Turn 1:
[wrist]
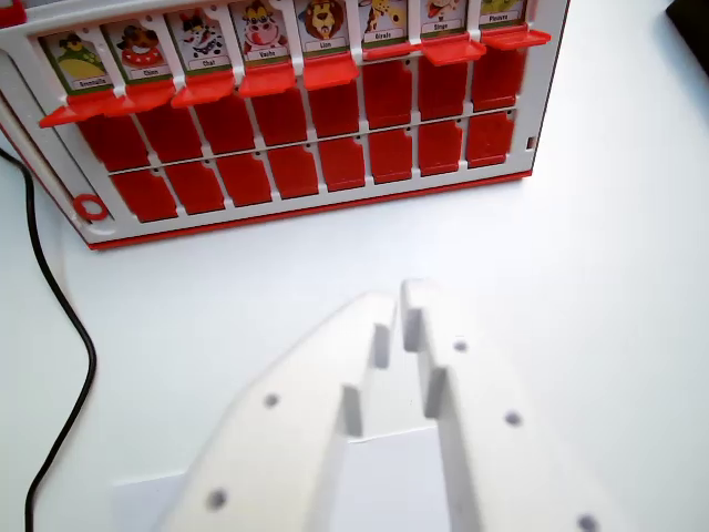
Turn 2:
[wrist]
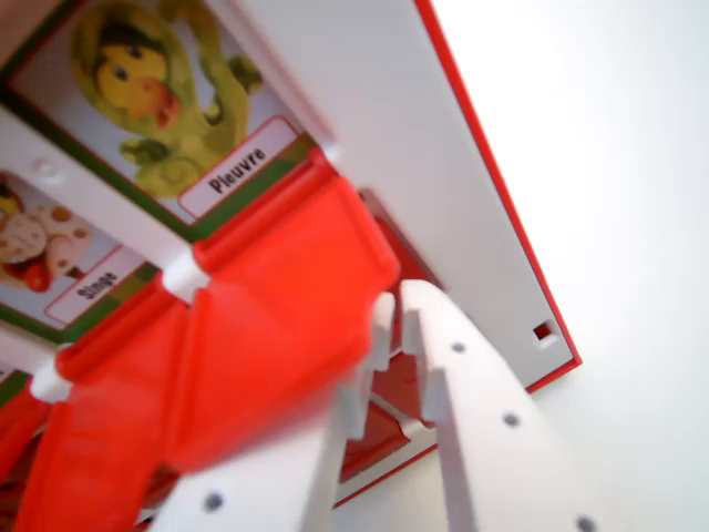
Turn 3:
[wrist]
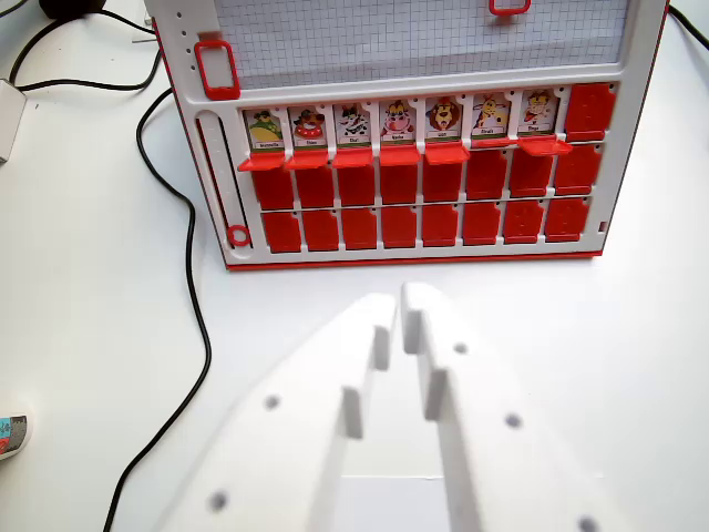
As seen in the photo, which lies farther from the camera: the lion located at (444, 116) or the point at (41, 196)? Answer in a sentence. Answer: Between the lion located at (444, 116) and the point at (41, 196), the more distant from the lens is the point at (41, 196).
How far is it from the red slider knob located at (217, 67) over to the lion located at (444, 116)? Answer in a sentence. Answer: The actual distance between the red slider knob located at (217, 67) and the lion located at (444, 116) is close to 15.0 centimetres.
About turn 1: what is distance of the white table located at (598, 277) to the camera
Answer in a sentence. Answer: The picture puts the white table located at (598, 277) at a depth of 25.3 centimetres.
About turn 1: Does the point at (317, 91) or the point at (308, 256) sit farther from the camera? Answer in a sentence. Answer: Of the point at (317, 91) and the point at (308, 256), the more remote from the camera is the point at (308, 256).
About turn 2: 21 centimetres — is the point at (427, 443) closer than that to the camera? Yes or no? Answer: yes
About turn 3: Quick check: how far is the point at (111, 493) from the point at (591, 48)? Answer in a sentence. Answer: As the crow flies, the point at (111, 493) to the point at (591, 48) is 43.5 centimetres.
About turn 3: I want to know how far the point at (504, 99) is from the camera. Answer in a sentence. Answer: The depth of the point at (504, 99) is 25.5 centimetres.
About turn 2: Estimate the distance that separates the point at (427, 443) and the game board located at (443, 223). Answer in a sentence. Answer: A string stretched from the point at (427, 443) to the game board located at (443, 223) would measure 7.8 centimetres.
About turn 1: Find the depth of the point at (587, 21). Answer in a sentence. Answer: The distance between the camera and the point at (587, 21) comes out to 28.9 centimetres.
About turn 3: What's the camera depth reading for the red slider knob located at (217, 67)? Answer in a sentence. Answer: The red slider knob located at (217, 67) has a depth from the camera of 24.0 centimetres.
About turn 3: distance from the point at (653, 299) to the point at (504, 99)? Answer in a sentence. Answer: Between the point at (653, 299) and the point at (504, 99), the distance is 19.0 centimetres.
